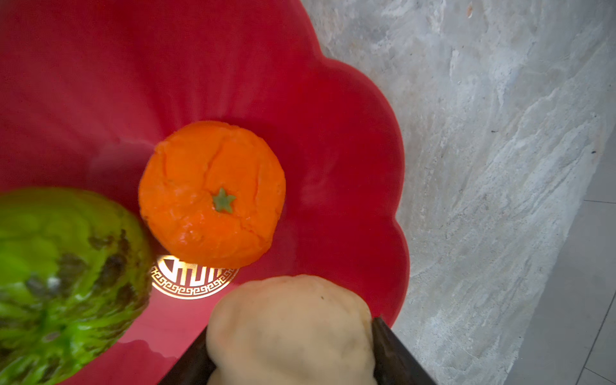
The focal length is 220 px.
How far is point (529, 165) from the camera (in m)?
0.258
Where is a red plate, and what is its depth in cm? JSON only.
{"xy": [114, 71], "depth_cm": 9.6}
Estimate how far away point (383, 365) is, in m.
0.076
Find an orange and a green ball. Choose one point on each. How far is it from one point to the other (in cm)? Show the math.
Orange: at (212, 185), depth ≈ 8.7 cm
Green ball: at (78, 258), depth ≈ 7.6 cm
Gap across the image ≈ 4.9 cm
Depth gap = 8.7 − 7.6 = 1.1 cm
Straight-line distance = √(gap across the image² + depth gap²) = √(4.9² + 1.1²) = 5.0 cm
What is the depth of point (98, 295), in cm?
8.0
